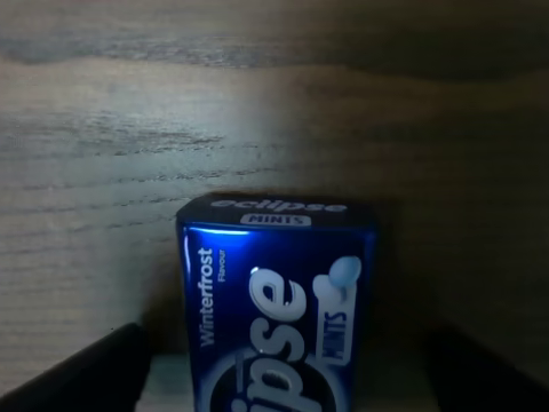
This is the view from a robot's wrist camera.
[request] If you measured straight from the spot at pixel (334, 389) to the spot at pixel (422, 23) with a ruler, what would you get? Round it.
[reply] Estimated: 8 cm.
[request] If you measured straight from the spot at pixel (79, 317) to the spot at pixel (2, 88) with a ruler, what would you get? Round it.
[reply] Estimated: 6 cm.
[request] If you measured straight from the spot at pixel (162, 271) to the spot at pixel (524, 47) with a ruler, what would you get? Round it.
[reply] Estimated: 10 cm.
[request] Along the viewing direction, how far away is the spot at pixel (2, 88)? Round it.
[reply] I'd say 9 cm.
